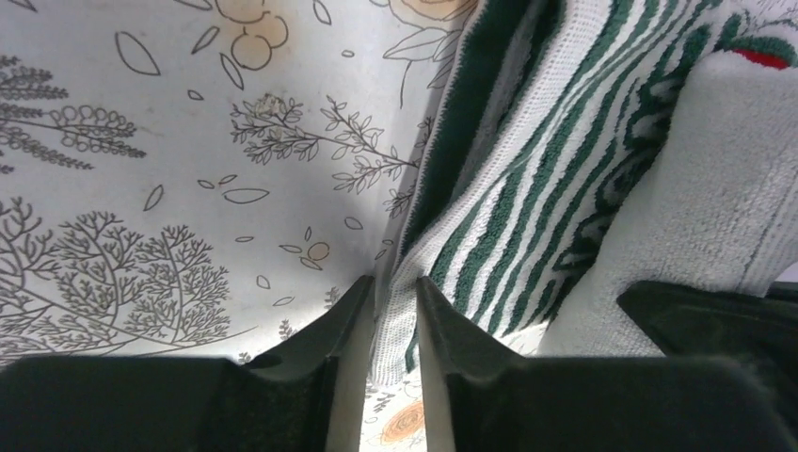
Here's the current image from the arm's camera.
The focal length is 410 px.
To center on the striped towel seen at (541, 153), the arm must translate right.
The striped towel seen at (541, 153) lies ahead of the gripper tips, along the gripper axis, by 1.2 in.
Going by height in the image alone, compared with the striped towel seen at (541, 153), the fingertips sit lower.
